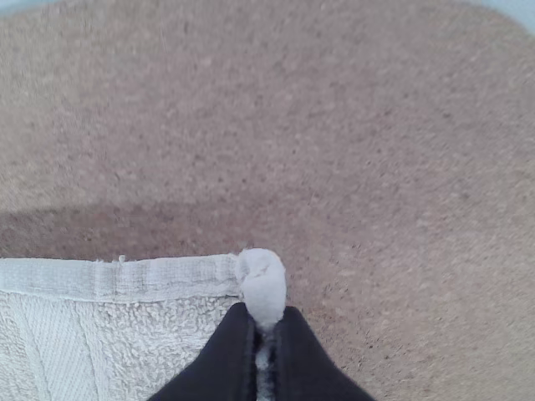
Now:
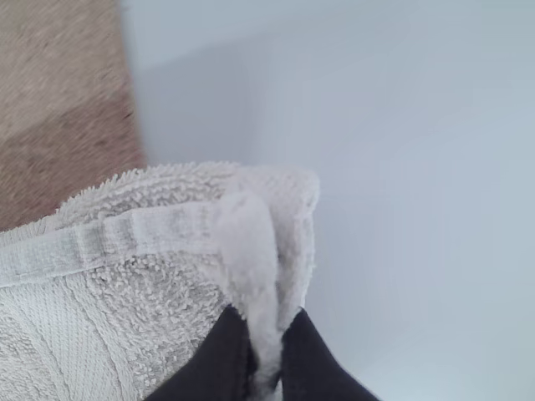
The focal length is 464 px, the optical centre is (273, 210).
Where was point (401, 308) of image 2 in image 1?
out of view
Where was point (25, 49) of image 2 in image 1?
out of view
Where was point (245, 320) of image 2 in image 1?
on the gripper
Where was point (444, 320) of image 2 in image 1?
out of view
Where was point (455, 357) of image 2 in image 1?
out of view
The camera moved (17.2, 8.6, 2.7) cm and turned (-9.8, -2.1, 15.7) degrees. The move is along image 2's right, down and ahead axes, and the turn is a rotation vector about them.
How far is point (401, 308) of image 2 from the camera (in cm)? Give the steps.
Match in image 1: out of view, so can't triangulate
Depth by eye ≈ 12.2 cm
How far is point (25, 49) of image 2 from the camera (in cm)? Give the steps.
Match in image 1: out of view, so can't triangulate
Depth by eye ≈ 10.4 cm
